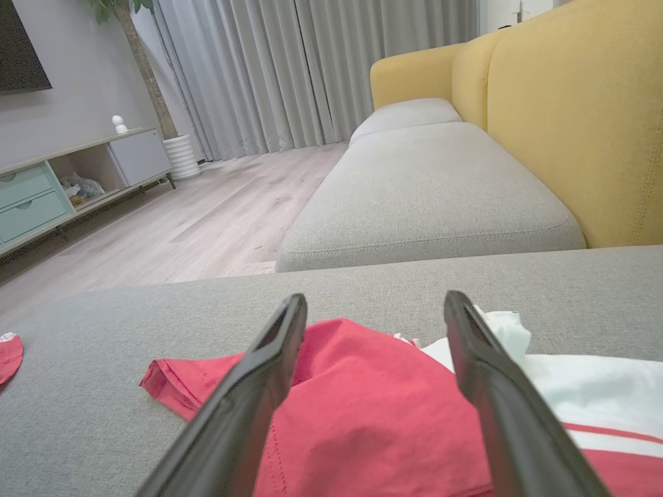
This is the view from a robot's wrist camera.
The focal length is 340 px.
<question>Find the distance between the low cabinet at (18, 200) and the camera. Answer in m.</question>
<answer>From the lens, the low cabinet at (18, 200) is about 1.951 m away.</answer>
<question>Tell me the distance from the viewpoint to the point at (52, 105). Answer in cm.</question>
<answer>In this image, the depth of the point at (52, 105) is roughly 252.9 cm.</answer>
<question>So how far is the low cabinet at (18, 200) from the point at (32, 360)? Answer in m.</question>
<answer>The 3D distance between the low cabinet at (18, 200) and the point at (32, 360) comes to 2.052 m.</answer>
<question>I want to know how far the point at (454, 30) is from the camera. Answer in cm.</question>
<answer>The camera sees the point at (454, 30) at a depth of 311.5 cm.</answer>
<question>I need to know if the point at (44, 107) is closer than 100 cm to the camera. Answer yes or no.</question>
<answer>No</answer>
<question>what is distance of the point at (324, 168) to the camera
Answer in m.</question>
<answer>The distance between the lens and the point at (324, 168) is 2.712 m.</answer>
